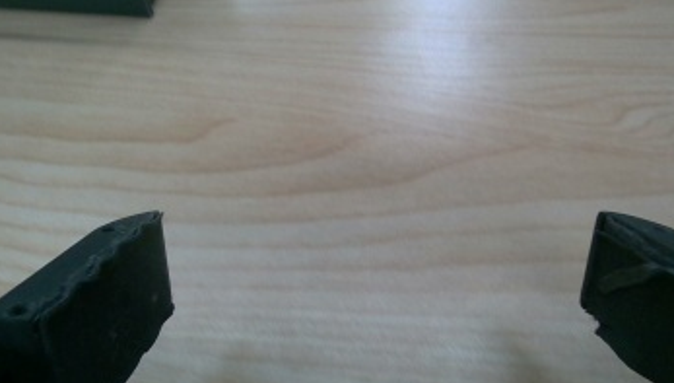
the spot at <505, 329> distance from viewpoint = 112 mm
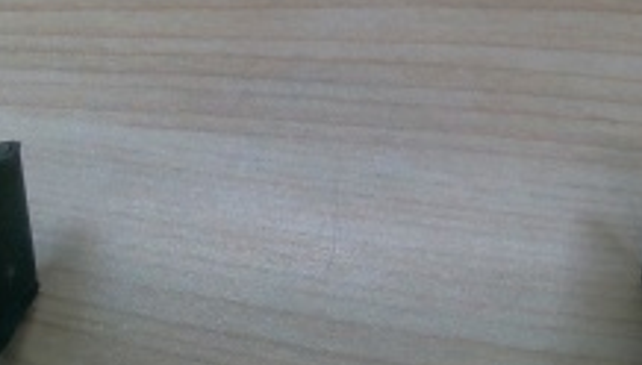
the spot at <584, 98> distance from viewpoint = 113 mm
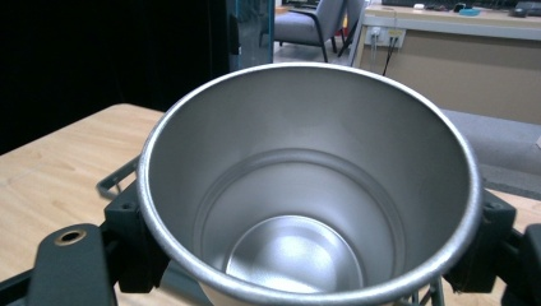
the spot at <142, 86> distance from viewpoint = 1396 mm
